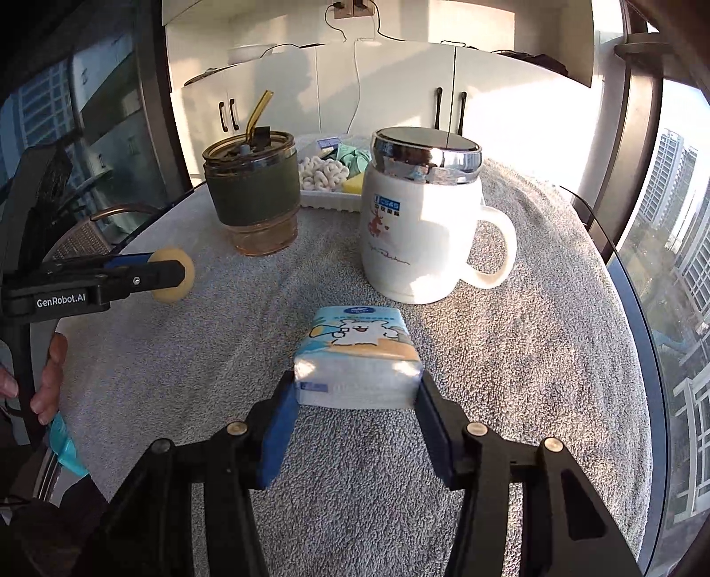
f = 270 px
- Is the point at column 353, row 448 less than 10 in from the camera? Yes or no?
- Yes
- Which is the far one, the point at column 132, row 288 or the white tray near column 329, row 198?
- The white tray near column 329, row 198
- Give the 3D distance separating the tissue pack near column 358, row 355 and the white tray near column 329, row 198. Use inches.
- 9.6 in
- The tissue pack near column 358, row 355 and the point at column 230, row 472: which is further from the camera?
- The tissue pack near column 358, row 355
